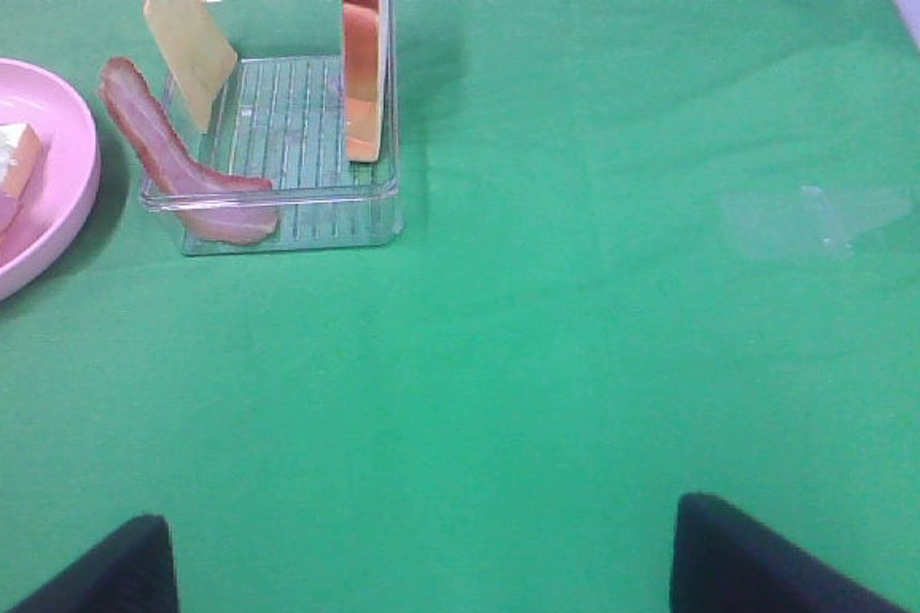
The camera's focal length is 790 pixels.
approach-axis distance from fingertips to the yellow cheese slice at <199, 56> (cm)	41
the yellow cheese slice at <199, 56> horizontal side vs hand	left
